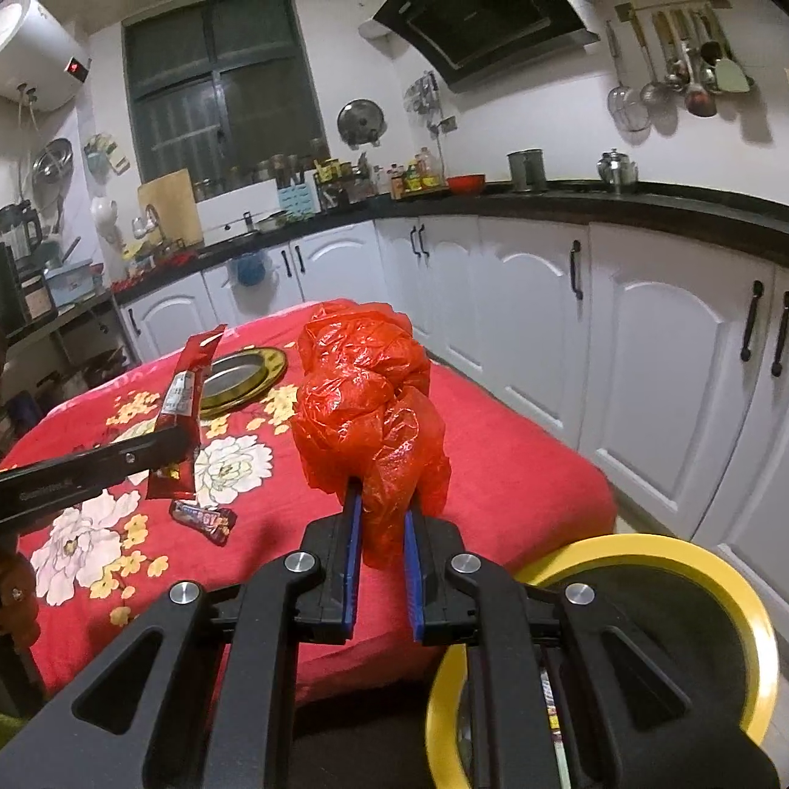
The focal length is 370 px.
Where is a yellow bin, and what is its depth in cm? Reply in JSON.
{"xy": [675, 560], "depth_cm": 20.9}
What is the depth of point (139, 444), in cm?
16.0
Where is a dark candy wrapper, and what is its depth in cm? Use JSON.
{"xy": [213, 524], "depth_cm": 26.9}
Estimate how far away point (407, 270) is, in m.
1.478
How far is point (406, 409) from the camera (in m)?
0.120
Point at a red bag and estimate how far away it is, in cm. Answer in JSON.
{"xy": [365, 420], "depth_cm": 11.3}
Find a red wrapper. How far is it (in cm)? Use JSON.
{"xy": [173, 480], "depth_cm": 18.2}
